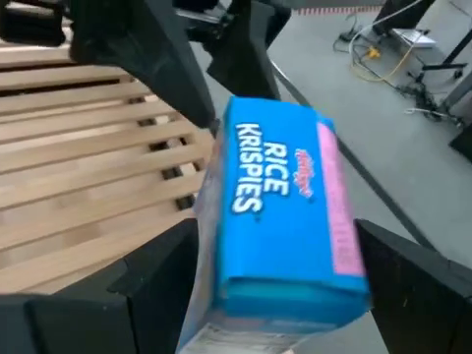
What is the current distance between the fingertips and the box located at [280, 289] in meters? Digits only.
0.039

